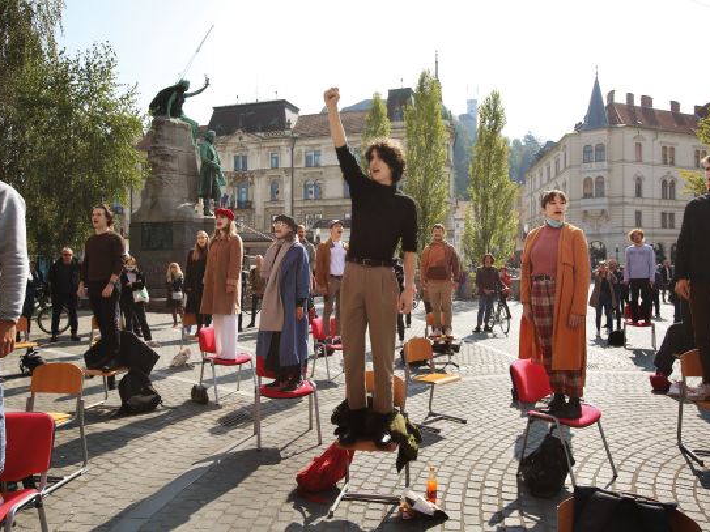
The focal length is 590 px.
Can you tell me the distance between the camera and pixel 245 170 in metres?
67.2

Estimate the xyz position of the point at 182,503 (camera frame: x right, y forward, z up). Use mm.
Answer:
(-1212, 4140, -1672)

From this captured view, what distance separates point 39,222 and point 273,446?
831 inches

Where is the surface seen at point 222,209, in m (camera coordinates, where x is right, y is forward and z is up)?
(-1.77, 7.88, 0.75)

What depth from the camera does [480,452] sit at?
5287mm

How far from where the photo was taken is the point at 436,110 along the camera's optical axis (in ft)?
125

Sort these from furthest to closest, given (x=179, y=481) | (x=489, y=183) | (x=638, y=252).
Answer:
(x=489, y=183) → (x=638, y=252) → (x=179, y=481)

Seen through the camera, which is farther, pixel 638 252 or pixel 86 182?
pixel 86 182

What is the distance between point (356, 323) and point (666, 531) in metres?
2.05

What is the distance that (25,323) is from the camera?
30.1 feet

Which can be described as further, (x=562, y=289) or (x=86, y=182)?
(x=86, y=182)

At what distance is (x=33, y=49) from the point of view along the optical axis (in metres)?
21.9

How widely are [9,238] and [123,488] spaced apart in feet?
7.11

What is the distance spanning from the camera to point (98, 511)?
402 centimetres

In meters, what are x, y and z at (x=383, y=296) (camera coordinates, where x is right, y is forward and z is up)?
(0.19, 3.88, -0.20)

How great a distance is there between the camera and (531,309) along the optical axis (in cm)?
513

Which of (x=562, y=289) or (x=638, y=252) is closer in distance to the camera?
(x=562, y=289)

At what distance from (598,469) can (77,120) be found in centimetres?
2376

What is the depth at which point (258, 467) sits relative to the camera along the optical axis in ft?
16.2

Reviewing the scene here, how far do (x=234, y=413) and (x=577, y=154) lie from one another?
2490 inches

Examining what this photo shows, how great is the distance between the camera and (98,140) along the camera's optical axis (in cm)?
2355

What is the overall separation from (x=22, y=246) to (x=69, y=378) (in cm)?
163

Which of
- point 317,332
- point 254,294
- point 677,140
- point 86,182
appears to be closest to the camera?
point 317,332
